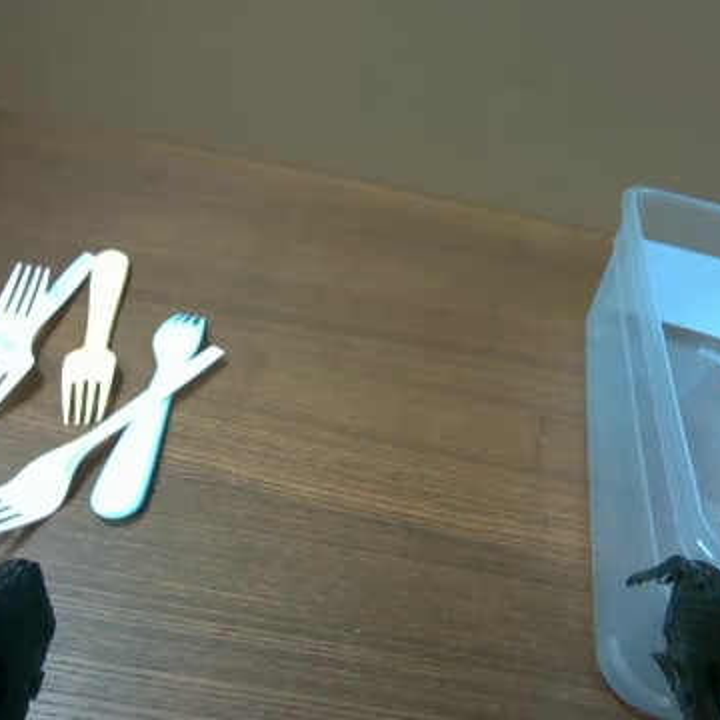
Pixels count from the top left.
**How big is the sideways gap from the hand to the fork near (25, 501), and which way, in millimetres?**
left 145 millimetres

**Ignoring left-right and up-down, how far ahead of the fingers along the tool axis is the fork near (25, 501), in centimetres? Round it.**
15 centimetres

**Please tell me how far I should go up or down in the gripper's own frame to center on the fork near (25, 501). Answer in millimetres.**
down 105 millimetres

